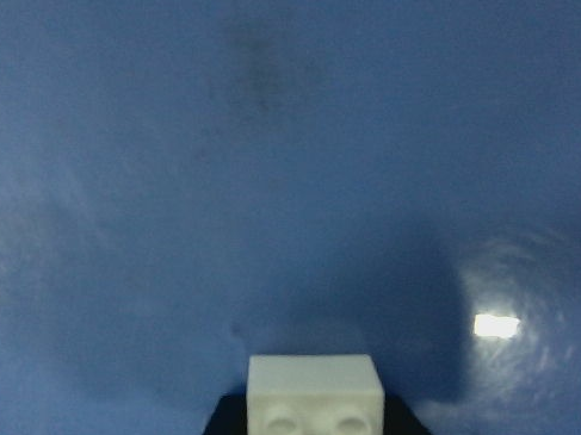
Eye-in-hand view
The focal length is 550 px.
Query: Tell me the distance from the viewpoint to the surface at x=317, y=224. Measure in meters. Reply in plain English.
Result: Estimated at 0.142m.
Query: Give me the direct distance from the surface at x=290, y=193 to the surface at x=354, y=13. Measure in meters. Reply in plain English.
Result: approx 0.046m
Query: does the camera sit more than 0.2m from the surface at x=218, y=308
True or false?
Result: false
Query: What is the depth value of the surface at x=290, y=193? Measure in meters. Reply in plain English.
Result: Close to 0.140m.
